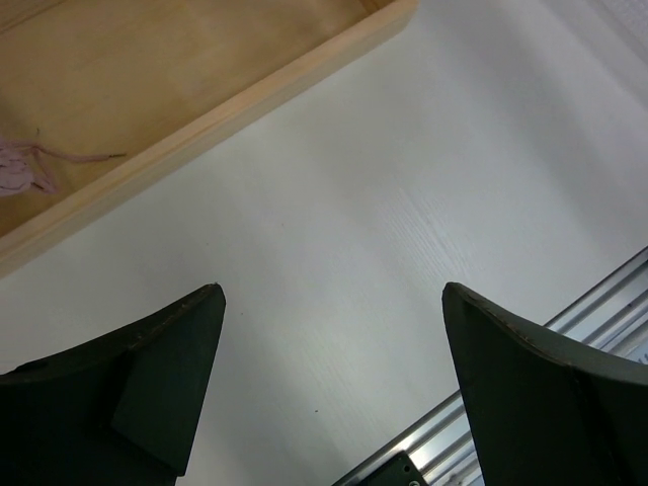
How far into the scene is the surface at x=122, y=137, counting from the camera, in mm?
The depth is 428 mm.
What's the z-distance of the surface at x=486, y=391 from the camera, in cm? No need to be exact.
The surface at x=486, y=391 sits about 11 cm away.
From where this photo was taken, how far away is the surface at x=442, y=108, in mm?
Somewhere near 485 mm.
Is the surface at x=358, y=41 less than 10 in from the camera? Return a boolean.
false
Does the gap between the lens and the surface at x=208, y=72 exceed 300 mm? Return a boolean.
true
